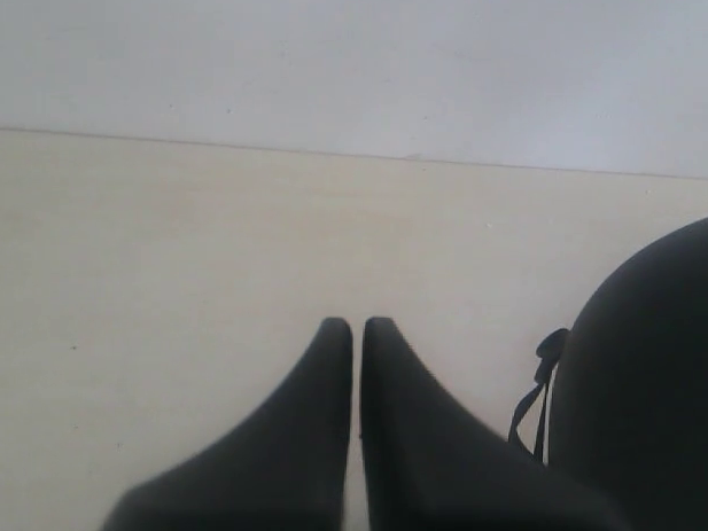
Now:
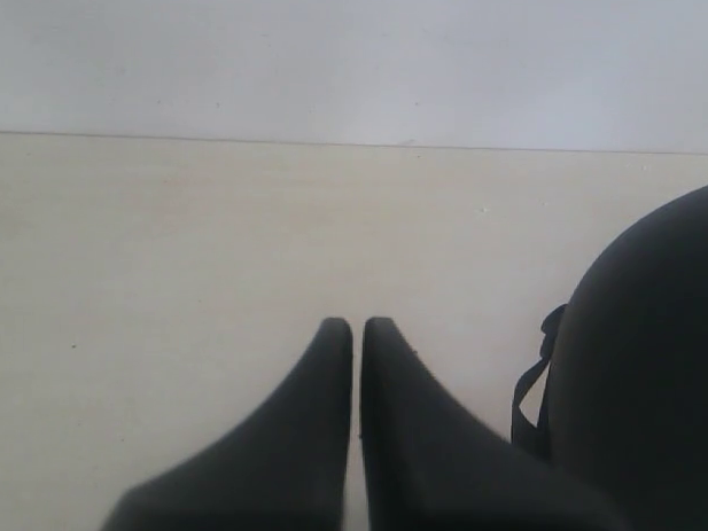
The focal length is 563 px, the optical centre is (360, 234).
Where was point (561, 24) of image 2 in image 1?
[569, 49]
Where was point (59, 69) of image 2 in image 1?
[71, 71]
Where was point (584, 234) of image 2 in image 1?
[584, 256]
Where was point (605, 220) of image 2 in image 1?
[605, 243]
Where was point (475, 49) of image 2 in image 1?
[483, 70]
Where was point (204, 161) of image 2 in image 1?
[210, 168]
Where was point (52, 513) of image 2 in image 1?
[42, 515]
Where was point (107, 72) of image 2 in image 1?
[118, 77]
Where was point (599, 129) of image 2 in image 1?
[602, 152]
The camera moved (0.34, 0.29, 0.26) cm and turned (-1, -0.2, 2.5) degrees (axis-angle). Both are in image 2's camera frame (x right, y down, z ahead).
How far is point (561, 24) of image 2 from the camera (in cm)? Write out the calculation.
Same point in image 1: (569, 49)
Lens distortion: small
With the camera's turn undone = (569, 49) rotated by (1, 0.2, -2.5) degrees = (564, 29)
Shift in y = 29 − 24 = 5 px, too small to triangulate
Estimated depth ≈ 56.8 cm
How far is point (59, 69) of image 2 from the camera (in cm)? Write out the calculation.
Same point in image 1: (71, 71)
Lens distortion: small
With the camera's turn undone = (71, 71) rotated by (1, 0.2, -2.5) degrees = (65, 73)
Shift in x = 65 − 59 = 6 px, too small to triangulate
Estimated depth ≈ 47.9 cm
